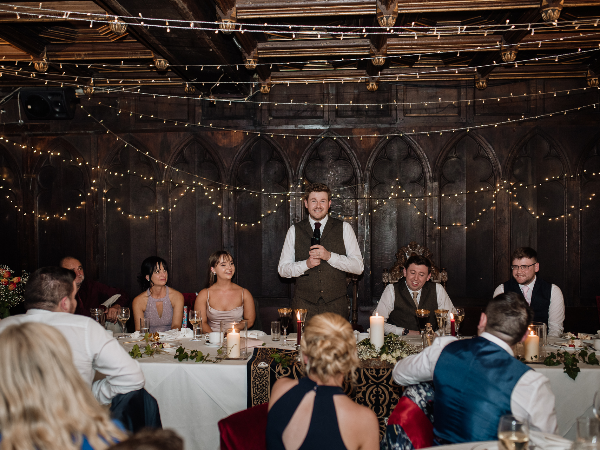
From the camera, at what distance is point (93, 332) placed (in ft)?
6.69

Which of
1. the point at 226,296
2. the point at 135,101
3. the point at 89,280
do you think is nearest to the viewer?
the point at 226,296

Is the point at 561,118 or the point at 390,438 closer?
the point at 390,438

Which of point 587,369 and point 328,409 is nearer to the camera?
point 328,409

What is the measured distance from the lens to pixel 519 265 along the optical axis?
147 inches

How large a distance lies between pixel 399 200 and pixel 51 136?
443cm

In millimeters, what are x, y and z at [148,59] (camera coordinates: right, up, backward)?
(-1601, 1743, -4922)

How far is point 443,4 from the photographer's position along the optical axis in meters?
3.54

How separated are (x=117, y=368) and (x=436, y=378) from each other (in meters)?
1.38

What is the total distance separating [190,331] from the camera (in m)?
3.35

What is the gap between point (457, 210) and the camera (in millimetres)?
5654

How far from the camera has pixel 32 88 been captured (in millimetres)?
5601

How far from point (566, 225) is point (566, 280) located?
25.6 inches

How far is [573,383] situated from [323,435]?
173 cm

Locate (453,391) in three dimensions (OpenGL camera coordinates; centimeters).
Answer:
(58, -63, -178)

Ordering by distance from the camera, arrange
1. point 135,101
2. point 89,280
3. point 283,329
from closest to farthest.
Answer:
1. point 283,329
2. point 89,280
3. point 135,101

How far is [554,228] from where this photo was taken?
219 inches

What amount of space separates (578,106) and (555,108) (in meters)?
0.25

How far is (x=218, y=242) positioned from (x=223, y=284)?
1.97 m

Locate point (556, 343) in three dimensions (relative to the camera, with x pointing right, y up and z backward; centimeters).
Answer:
(168, -78, -309)

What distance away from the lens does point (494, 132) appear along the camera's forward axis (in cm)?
558

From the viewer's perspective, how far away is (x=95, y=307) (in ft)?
14.7

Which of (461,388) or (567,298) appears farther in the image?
(567,298)
